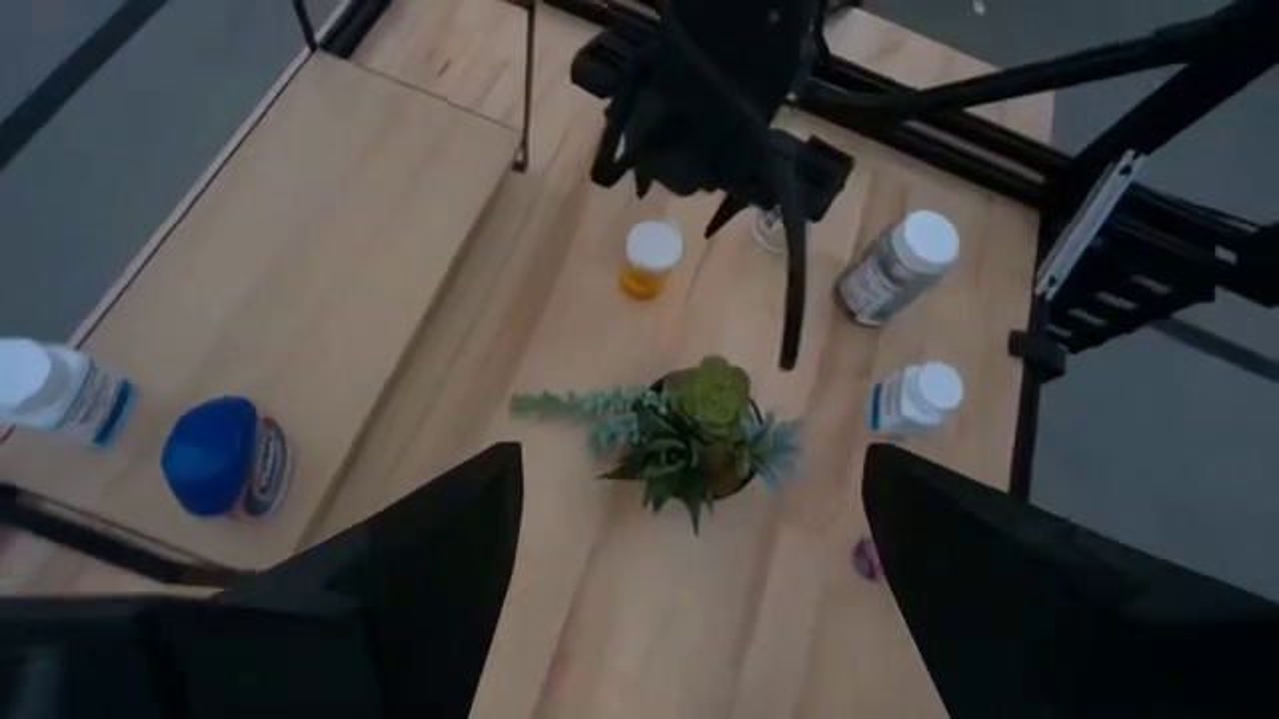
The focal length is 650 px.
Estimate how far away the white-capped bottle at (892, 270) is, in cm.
56.8
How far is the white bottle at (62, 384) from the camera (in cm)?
37.3
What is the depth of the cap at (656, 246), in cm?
53.4
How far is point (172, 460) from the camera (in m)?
0.344
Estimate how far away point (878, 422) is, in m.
0.566
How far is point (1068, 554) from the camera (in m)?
0.068
